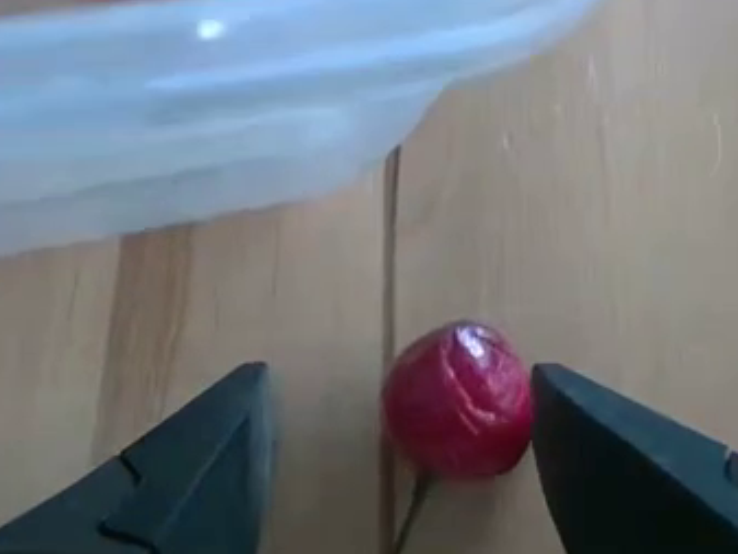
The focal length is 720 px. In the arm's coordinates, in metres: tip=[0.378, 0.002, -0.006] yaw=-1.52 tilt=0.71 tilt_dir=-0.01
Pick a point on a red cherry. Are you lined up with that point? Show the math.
Red cherry: at (458, 401)
Spot straight below the gripper: (421, 391)
Offset right in the picture ≈ 0.004 m
Offset up in the picture ≈ -0.003 m
Picture right, in the arm's axes = (cos(yaw), sin(yaw)) = (cos(-1.52), sin(-1.52)) = (0.051, -0.999)
Picture up, in the arm's axes = (-sin(yaw), cos(yaw)) = (0.999, 0.051)
Move = offset right × picture right + offset up × picture up = 0.004 × (0.051, -0.999) + (-0.003) × (0.999, 0.051) = (-0.003, -0.004) m
Target = tip + move = (0.378, 0.002) + (-0.003, -0.004) = (0.375, -0.002) m
Distance to move = √((-0.003)² + (-0.004)²) = 0.005 m
Lined up (within 0.02 m)? 0.005 < 0.02, so yes
